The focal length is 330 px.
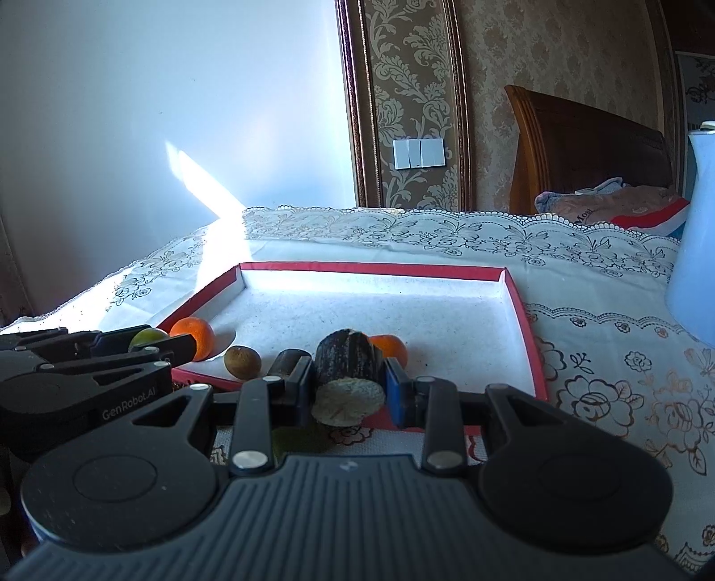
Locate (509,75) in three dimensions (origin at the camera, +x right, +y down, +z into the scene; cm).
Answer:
(61.2, -78.6, 97.1)

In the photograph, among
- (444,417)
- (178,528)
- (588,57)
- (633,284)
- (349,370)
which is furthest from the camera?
(588,57)

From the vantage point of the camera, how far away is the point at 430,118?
0.910 meters

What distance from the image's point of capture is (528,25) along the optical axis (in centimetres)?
90.4

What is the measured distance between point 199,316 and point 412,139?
32.46 inches

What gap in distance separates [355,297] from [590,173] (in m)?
1.371

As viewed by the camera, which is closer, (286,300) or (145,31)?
(286,300)

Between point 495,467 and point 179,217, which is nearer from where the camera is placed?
point 495,467

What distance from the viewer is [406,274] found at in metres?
0.347

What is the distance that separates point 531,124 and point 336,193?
0.761m

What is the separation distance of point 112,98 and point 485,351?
108.6 cm

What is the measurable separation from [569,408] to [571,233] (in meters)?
0.416

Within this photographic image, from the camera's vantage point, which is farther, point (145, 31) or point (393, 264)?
point (145, 31)

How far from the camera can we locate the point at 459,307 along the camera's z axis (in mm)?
320

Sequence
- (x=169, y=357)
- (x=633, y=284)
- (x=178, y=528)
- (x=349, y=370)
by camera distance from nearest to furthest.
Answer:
(x=178, y=528), (x=349, y=370), (x=169, y=357), (x=633, y=284)

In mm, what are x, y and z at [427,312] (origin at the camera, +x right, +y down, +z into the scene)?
(78, 29, 318)

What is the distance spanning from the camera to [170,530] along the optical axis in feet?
0.113

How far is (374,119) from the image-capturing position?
2.830ft

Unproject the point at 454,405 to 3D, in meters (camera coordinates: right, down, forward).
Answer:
(0.027, 0.031, 0.077)

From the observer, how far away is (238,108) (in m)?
0.814

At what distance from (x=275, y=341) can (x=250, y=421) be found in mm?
239

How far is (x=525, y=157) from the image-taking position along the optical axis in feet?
3.381

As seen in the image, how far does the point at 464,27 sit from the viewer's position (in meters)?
0.850
